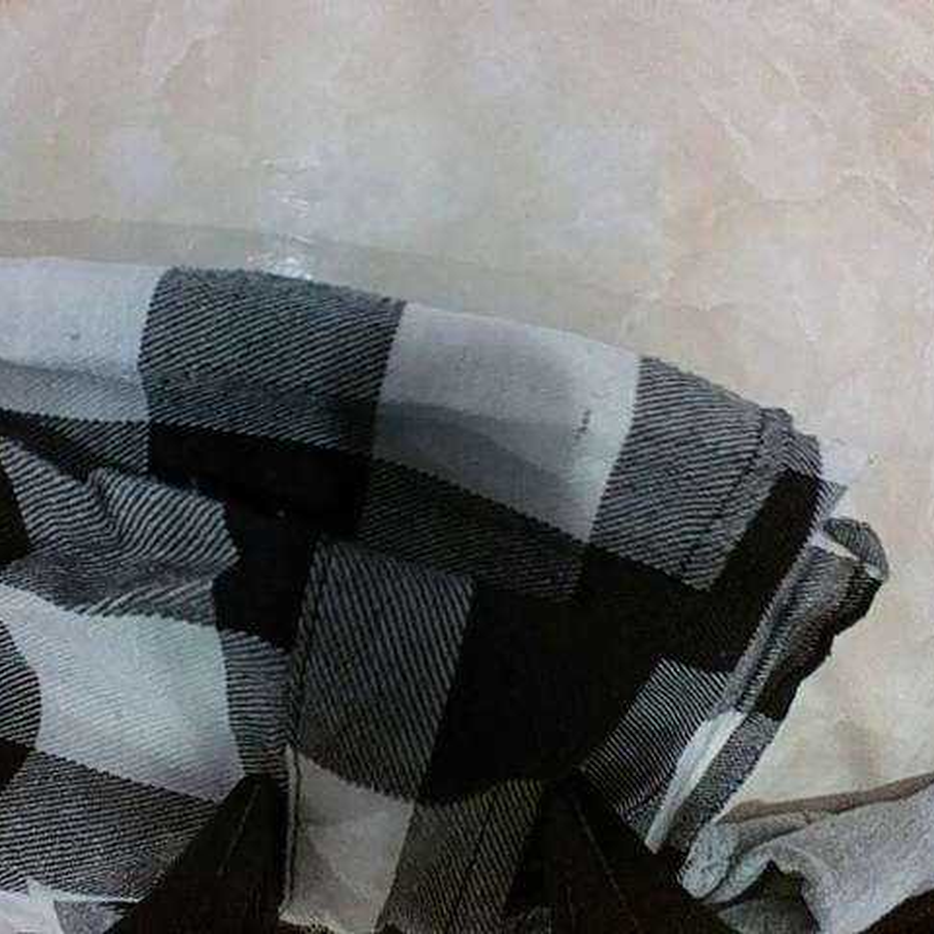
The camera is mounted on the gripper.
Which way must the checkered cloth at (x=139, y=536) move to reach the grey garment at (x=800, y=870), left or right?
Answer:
Right.
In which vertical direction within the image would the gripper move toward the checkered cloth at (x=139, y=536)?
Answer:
Up.
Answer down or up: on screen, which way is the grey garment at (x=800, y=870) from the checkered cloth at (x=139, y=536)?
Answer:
Down.
